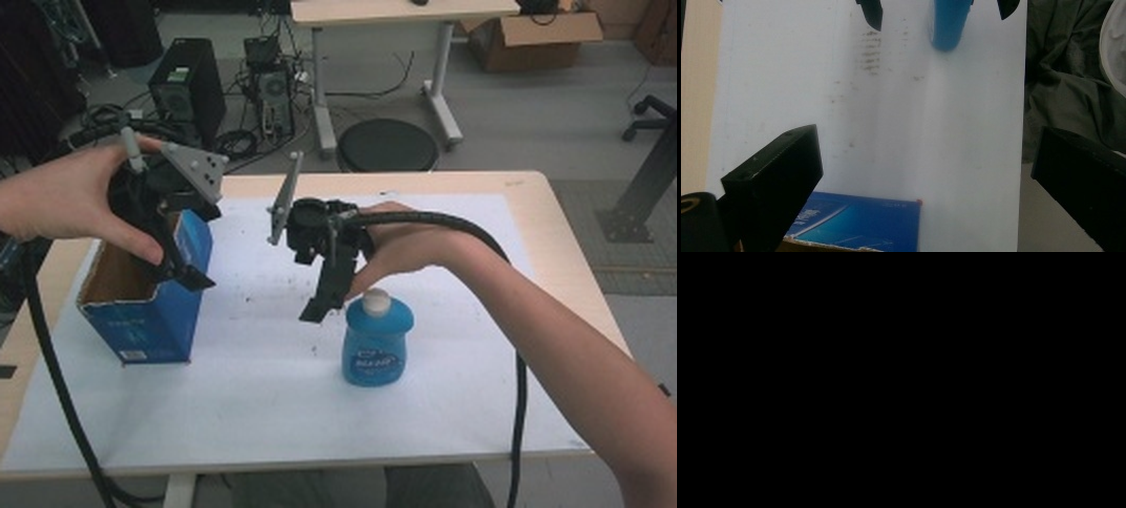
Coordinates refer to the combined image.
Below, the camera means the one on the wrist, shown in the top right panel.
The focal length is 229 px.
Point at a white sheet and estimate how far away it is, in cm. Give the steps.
Location: (917, 131)
Edge pixels: (714, 116), (1021, 127)
Apparent size = √((1021 - 714)² + (127 - 116)²) = 307 px
Real size ≈ 49.7 cm
Distance = focal length × real size / apparent size = 229 × 49.7 / 307 = 37.1 cm
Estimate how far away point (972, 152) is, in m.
0.343
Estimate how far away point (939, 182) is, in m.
0.344
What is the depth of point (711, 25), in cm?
39.8
